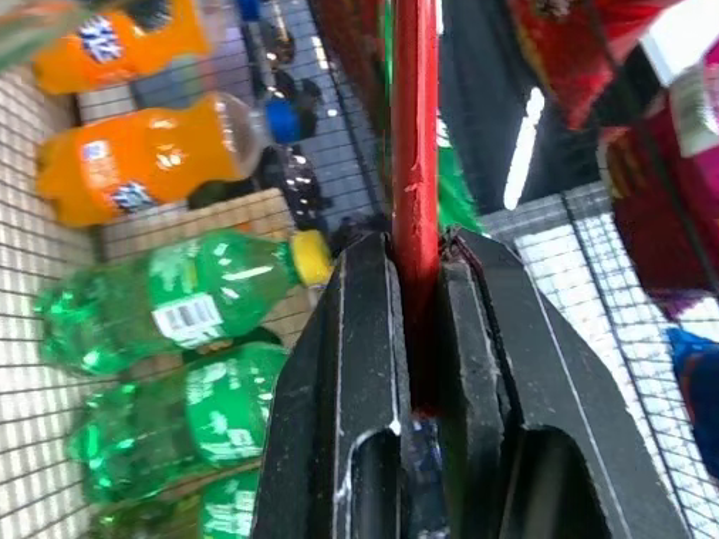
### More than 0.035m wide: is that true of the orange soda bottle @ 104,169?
yes

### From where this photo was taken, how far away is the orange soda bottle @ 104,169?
about 0.329m

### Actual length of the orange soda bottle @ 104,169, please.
about 0.165m

